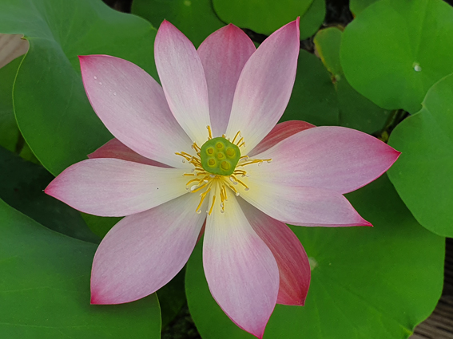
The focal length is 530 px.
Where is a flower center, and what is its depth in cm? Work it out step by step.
Position in the image: (217, 169)
Edge pixels: (196, 211), (238, 132)
Apparent span = sqrt((238 - 196)^2 + (211 - 132)^2) = 89 px
Real span ≈ 4.9 cm
Distance from the camera = focal length * real span / apparent span = 530 * 4.9 / 89 = 29.2 cm
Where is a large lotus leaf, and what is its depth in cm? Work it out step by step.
Position in the image: (347, 278)
Edge pixels: (196, 324), (443, 250)
Apparent span = sqrt((443 - 196)^2 + (324 - 250)^2) = 258 px
Real span ≈ 17.0 cm
Distance from the camera = focal length * real span / apparent span = 530 * 17.0 / 258 = 34.9 cm
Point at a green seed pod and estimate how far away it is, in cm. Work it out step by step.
Position in the image: (220, 156)
Edge pixels: (200, 151), (236, 162)
Apparent span = sqrt((236 - 200)^2 + (162 - 151)^2) = 38 px
Real span ≈ 2.0 cm
Distance from the camera = focal length * real span / apparent span = 530 * 2.0 / 38 = 27.9 cm
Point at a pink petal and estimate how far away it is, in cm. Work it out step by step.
Position in the image: (327, 159)
Edge pixels: (253, 169), (399, 155)
Apparent span = sqrt((399 - 253)^2 + (169 - 155)^2) = 147 px
Real span ≈ 7.6 cm
Distance from the camera = focal length * real span / apparent span = 530 * 7.6 / 147 = 27.4 cm
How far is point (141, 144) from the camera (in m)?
0.289
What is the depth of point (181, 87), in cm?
29.1
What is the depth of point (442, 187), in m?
0.329
